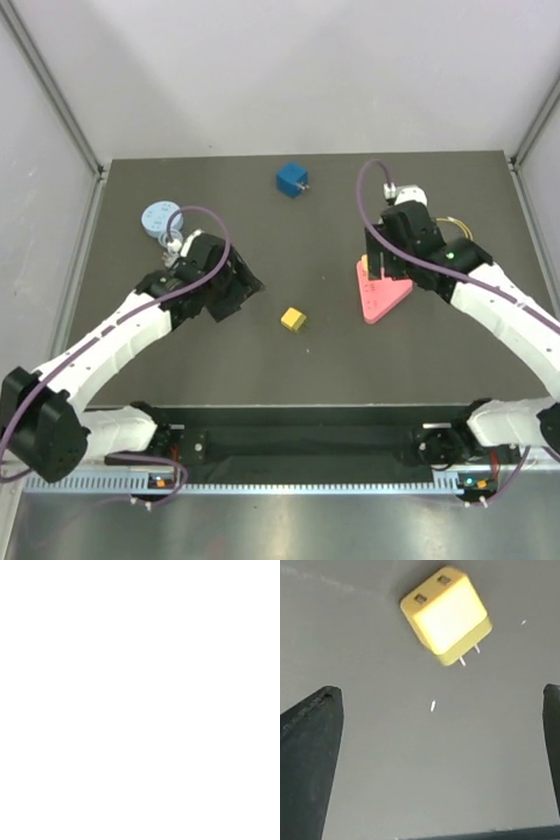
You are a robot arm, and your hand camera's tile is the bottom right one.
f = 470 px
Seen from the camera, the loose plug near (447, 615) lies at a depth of 27.1 centimeters.
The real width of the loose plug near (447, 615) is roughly 4.4 centimeters.
